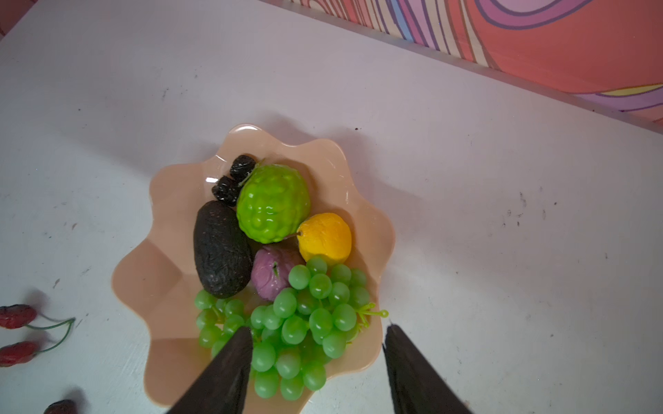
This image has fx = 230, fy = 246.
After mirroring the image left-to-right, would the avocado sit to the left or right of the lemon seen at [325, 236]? right
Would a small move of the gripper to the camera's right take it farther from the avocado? yes
